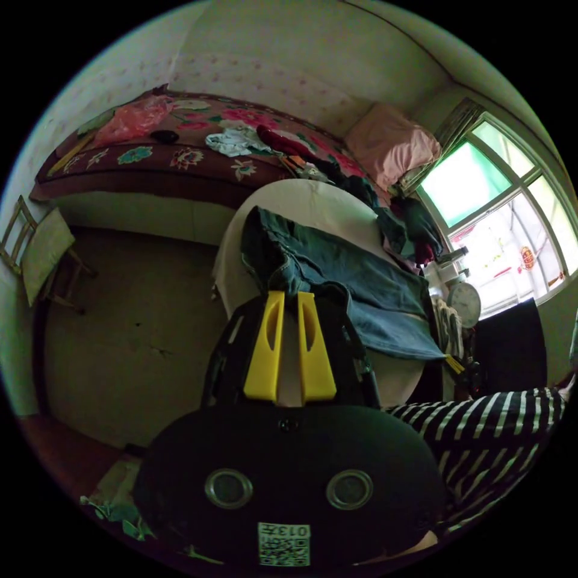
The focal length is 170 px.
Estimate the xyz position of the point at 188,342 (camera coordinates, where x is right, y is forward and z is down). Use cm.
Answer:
(-84.2, 120.8, 39.8)

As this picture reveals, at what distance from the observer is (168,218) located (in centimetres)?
96.4

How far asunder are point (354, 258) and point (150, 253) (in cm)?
172.0

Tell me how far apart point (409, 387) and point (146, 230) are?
87.19 inches

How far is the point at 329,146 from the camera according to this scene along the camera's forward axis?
1804 millimetres

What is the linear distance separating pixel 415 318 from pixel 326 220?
0.850 meters

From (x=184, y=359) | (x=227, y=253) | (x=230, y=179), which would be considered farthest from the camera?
(x=184, y=359)

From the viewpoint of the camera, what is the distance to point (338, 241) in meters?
0.787

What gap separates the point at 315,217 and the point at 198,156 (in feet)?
2.614

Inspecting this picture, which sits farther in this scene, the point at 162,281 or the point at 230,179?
the point at 162,281

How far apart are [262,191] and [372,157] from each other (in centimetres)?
226.3

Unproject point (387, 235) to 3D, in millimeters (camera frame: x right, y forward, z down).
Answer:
(655, 1005, -396)

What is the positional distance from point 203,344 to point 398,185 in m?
3.255

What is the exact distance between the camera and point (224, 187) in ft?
2.645

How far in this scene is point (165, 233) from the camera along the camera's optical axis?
1.127 meters

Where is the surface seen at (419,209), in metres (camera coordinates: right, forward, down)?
(0.821, 0.812, -0.536)

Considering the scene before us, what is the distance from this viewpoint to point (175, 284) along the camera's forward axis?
1.309 metres

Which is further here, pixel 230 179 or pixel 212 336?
pixel 212 336

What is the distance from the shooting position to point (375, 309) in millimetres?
764

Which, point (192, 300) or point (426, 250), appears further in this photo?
point (192, 300)

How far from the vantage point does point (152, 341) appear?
3.514 ft

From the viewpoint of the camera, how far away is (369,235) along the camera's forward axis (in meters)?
1.014

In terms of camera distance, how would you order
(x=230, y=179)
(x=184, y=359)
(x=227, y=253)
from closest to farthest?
(x=227, y=253), (x=230, y=179), (x=184, y=359)
